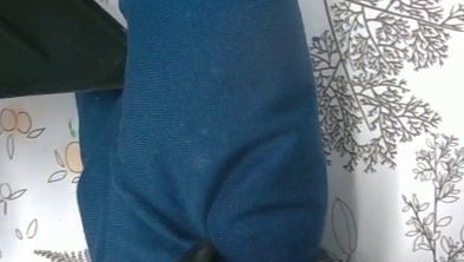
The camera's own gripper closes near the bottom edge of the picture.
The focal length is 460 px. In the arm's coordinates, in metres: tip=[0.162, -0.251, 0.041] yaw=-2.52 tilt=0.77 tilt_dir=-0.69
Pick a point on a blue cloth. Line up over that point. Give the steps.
Blue cloth: at (205, 150)
Where the gripper would land: (260, 252)
Gap right in the image ≈ -0.009 m
Gap up in the image ≈ 0.034 m
Image right, in the arm's axes = (cos(yaw), sin(yaw)) = (cos(-2.52), sin(-2.52)) = (-0.813, -0.582)
Image up, in the arm's axes = (-sin(yaw), cos(yaw)) = (0.582, -0.813)
Move = gap right × image right + gap up × image up = -0.009 × (-0.813, -0.582) + 0.034 × (0.582, -0.813) = (0.027, -0.022) m
New position = tip + move = (0.162, -0.251) + (0.027, -0.022) = (0.189, -0.273) m
Distance to move = √(0.027² + (-0.022)²) = 0.035 m
Lined up already (within 0.02 m)? 0.035 ≥ 0.02, so no
